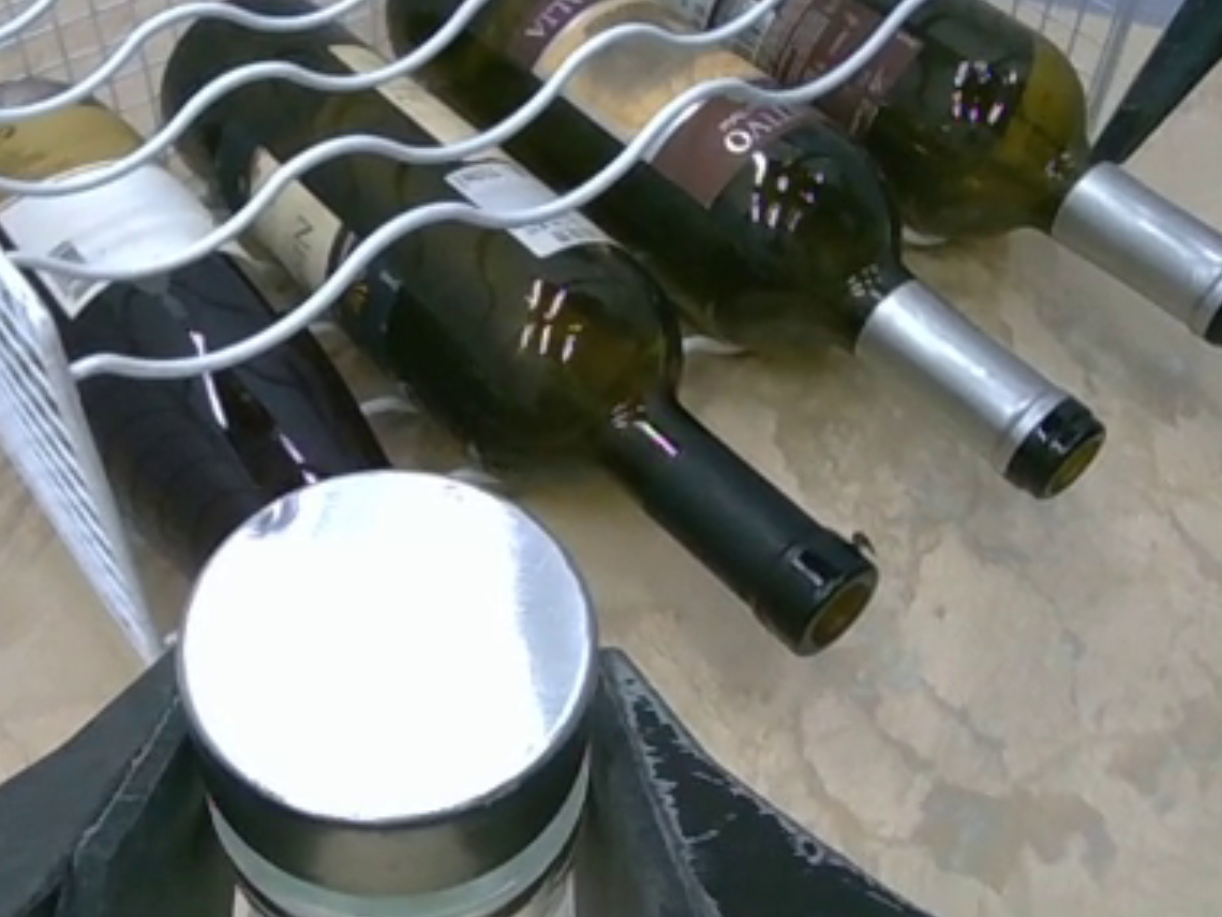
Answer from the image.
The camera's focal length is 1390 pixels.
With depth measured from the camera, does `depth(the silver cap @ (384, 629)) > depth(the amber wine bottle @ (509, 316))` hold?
no

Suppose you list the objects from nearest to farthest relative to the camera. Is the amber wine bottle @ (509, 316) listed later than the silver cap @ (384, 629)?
yes

